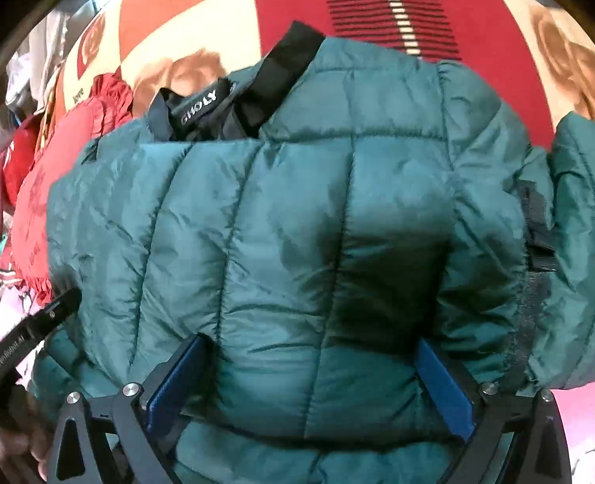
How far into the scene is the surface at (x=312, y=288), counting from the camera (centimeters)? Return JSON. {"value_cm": 8.7}
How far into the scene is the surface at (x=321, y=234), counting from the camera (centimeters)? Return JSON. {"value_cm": 8.8}
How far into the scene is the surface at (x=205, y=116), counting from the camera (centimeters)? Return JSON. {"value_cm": 15.8}
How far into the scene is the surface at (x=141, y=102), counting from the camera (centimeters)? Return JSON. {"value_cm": 24.7}
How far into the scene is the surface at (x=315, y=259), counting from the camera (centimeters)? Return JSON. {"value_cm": 8.7}
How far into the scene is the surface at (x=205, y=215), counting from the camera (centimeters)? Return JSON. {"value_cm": 10.2}
